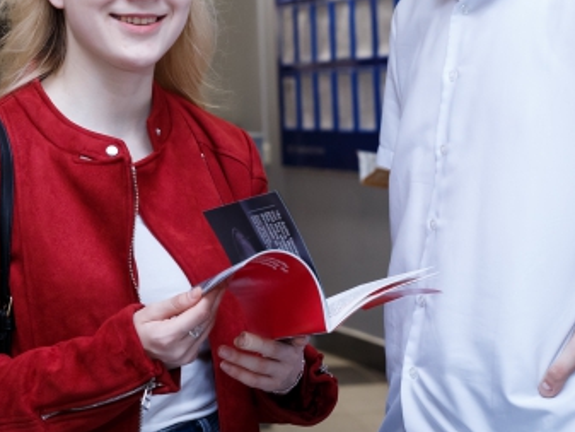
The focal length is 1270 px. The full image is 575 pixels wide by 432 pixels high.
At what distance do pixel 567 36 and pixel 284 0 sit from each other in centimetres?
674

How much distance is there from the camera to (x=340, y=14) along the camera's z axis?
25.0 ft

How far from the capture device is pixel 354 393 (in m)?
6.89

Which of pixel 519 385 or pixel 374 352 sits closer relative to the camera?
pixel 519 385

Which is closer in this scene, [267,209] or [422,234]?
[267,209]

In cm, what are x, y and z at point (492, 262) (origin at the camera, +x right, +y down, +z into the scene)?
(28, 6, 177)

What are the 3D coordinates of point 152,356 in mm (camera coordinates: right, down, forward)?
(-156, 162, 1489)

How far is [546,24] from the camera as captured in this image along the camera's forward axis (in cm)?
179

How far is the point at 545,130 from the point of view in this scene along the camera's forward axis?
69.3 inches

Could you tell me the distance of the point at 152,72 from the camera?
1837 mm

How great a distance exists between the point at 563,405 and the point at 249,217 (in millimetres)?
559

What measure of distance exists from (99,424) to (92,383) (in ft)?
0.28

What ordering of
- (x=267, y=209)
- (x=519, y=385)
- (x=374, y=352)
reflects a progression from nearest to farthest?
(x=267, y=209)
(x=519, y=385)
(x=374, y=352)

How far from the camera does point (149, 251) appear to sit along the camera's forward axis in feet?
5.67

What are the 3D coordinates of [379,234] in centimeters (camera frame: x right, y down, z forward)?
(53, 11, 729)

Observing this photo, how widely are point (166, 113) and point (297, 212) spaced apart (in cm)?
653

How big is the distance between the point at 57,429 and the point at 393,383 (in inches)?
23.6

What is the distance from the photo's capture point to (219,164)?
1.90 meters

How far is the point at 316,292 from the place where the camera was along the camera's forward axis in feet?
4.36

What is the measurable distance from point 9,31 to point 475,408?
883 millimetres

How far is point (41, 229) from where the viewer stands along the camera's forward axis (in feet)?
5.37

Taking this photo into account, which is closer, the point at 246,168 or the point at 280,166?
the point at 246,168

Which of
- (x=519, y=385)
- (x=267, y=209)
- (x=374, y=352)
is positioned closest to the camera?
(x=267, y=209)
